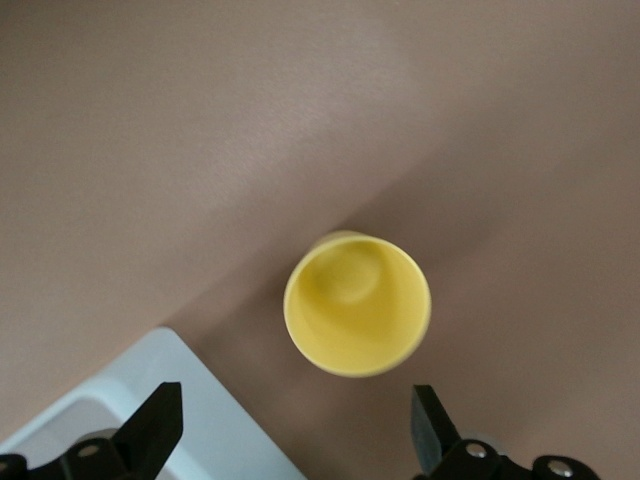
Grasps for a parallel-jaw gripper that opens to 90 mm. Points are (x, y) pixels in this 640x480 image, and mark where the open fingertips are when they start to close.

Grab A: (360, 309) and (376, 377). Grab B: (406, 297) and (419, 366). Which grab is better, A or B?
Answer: A

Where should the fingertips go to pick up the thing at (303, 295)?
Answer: [[276, 296], [412, 245]]

